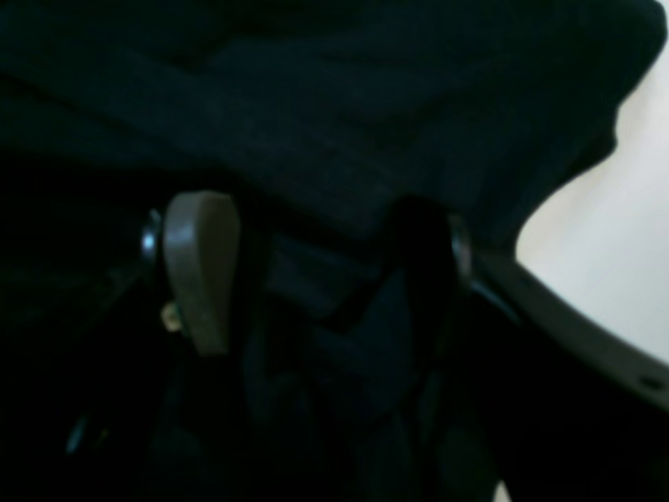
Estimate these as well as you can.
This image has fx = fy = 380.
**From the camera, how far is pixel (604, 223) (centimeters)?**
The camera is 13.5cm from pixel (604, 223).

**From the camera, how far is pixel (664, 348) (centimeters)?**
The camera is 14.0cm from pixel (664, 348).

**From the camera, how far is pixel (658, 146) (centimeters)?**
The camera is 13.4cm from pixel (658, 146).

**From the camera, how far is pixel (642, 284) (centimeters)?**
The camera is 13.6cm from pixel (642, 284).

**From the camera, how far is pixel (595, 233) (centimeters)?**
The camera is 13.5cm from pixel (595, 233).

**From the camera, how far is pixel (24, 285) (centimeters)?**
The camera is 11.1cm from pixel (24, 285).

